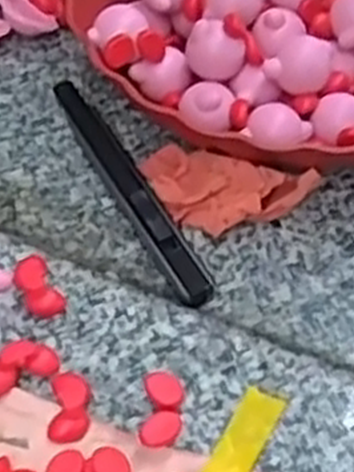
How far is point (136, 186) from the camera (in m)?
0.46
